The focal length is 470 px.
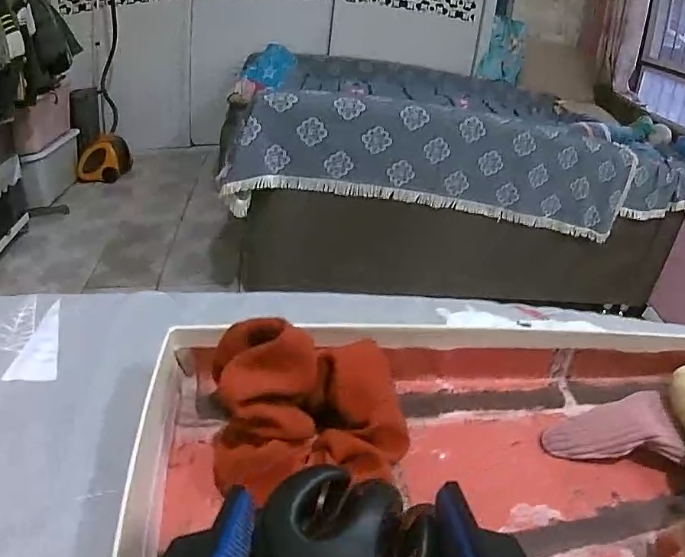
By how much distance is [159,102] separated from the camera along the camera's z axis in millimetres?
2987

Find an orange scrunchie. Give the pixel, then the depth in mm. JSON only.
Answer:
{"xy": [303, 404], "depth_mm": 173}

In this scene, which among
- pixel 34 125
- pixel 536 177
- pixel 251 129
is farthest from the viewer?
pixel 34 125

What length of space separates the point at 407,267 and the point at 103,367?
4.481 ft

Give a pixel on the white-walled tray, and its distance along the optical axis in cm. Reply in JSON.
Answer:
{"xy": [142, 450], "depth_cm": 15.1}

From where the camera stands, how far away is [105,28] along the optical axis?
8.468 feet

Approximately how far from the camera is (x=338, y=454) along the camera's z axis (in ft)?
0.536

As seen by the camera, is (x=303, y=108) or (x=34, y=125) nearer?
(x=303, y=108)

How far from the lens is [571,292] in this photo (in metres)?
1.693

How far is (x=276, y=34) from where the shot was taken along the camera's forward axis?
290.3 centimetres

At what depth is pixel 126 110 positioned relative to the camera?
2.958 meters

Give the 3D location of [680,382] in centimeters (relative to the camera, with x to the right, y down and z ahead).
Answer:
(18.4, 4.7, 20.3)

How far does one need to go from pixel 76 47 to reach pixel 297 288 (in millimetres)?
1765

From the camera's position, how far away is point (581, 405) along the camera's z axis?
0.234 m

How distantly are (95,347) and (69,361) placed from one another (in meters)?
0.017

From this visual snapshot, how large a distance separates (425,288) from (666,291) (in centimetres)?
109.3

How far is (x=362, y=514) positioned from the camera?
0.328 ft

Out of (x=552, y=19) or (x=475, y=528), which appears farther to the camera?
(x=552, y=19)

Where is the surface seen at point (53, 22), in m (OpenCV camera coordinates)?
(-1.331, -1.300, 1.691)
